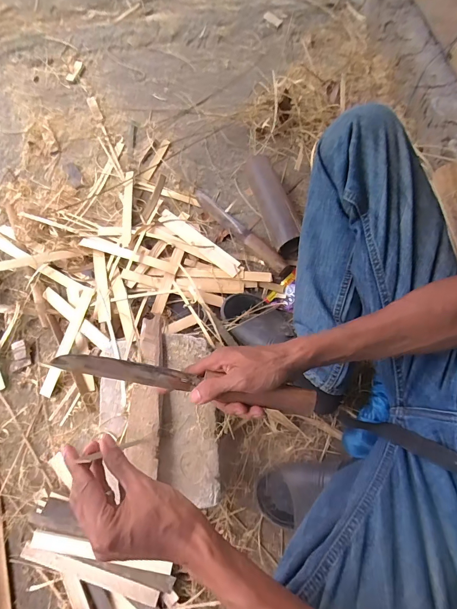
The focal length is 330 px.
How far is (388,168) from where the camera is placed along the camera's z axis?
41.6 centimetres

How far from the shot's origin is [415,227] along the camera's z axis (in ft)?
1.402

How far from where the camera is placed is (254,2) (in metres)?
1.105

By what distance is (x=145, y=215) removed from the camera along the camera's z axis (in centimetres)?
77.2

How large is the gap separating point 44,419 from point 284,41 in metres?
1.184

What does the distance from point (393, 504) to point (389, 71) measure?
3.588ft

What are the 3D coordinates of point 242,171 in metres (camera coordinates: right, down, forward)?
(0.037, -0.329, 0.825)

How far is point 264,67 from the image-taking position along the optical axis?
0.956m

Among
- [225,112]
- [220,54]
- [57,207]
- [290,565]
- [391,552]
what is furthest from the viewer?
[220,54]

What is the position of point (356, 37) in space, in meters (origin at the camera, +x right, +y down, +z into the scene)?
(0.386, -0.796, 0.993)

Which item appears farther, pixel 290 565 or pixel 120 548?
pixel 290 565

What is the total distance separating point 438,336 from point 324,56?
1.005 meters

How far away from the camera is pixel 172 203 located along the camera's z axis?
80.3 cm

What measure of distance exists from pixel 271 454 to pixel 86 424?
1.171 feet

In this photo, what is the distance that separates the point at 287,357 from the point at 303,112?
2.369 feet

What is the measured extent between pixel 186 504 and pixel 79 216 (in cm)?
68.0

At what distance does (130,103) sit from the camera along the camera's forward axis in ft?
2.982

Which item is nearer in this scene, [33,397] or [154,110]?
[33,397]

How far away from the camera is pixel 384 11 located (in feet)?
3.126

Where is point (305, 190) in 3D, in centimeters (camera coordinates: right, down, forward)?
(19.7, -29.0, 84.0)

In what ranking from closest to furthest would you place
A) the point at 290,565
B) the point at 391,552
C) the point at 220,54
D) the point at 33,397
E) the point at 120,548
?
the point at 120,548 → the point at 391,552 → the point at 290,565 → the point at 33,397 → the point at 220,54

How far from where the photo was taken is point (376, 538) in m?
0.345

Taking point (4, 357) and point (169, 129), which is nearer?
point (4, 357)
